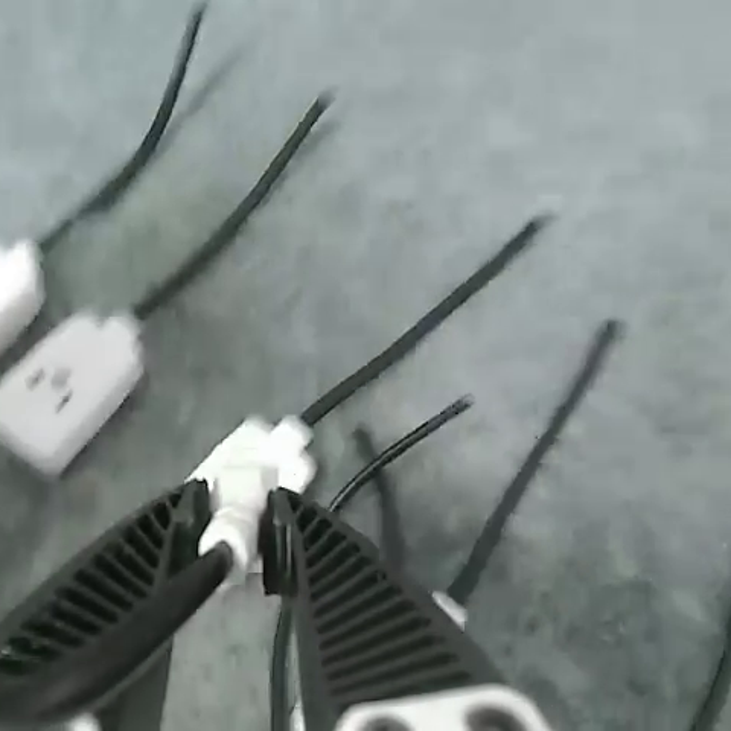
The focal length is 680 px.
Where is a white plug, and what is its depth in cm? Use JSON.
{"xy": [47, 407], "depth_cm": 21.9}
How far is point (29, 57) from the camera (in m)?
0.303
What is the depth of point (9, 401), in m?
0.220
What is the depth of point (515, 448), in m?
0.243
